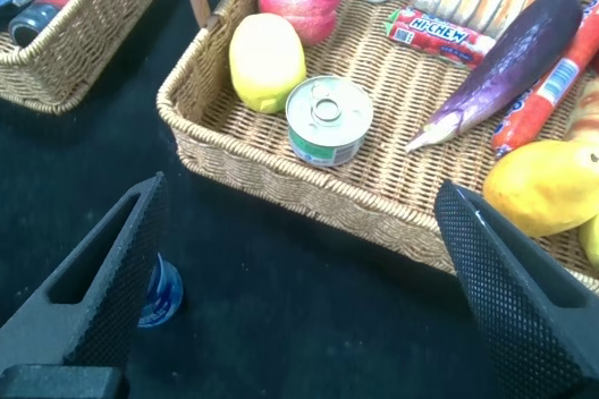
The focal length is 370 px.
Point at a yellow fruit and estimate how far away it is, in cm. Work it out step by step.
Location: (547, 181)
Endpoints: (538, 142), (567, 229)
Size in the image = sqrt((567 - 538)**2 + (229 - 142)**2) = 92 px
Real size ~ 6.3 cm
Distance = focal length * real size / size in the image = 370 * 6.3 / 92 = 25.3 cm
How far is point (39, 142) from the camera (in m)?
0.320
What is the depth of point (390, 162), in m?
0.310
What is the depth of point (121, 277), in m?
0.091
